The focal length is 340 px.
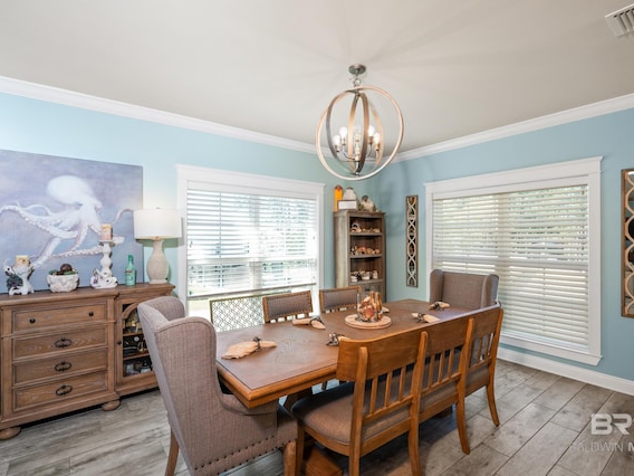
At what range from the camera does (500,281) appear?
3912 mm

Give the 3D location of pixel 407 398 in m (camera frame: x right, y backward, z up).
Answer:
(0.48, -1.78, -0.85)

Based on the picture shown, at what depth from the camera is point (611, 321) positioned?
10.1ft

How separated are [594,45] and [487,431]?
2722 mm

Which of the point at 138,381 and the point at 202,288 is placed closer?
the point at 138,381

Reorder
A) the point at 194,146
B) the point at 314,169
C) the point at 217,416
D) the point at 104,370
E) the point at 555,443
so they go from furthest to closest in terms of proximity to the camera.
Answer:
the point at 314,169 > the point at 194,146 > the point at 104,370 > the point at 555,443 > the point at 217,416

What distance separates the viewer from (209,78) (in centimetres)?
269

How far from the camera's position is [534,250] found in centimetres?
361

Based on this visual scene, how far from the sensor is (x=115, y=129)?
3.21 metres

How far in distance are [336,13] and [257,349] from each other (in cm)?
194

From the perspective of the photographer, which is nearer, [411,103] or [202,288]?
[411,103]

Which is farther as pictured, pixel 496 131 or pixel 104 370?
pixel 496 131

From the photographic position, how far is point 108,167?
316cm

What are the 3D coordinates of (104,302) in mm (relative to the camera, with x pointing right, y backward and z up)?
(-1699, -2771, -514)

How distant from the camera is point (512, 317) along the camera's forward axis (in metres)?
3.81

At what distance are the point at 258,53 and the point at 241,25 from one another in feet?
0.99

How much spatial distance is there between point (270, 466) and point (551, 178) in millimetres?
3630

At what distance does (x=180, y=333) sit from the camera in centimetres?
143

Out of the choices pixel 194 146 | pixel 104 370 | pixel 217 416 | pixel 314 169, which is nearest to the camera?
pixel 217 416

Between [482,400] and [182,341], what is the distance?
8.65ft

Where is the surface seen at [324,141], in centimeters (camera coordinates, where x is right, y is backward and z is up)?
(10, -429, 122)

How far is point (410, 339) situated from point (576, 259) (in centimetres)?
272

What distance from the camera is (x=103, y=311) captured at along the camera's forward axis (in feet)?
9.09
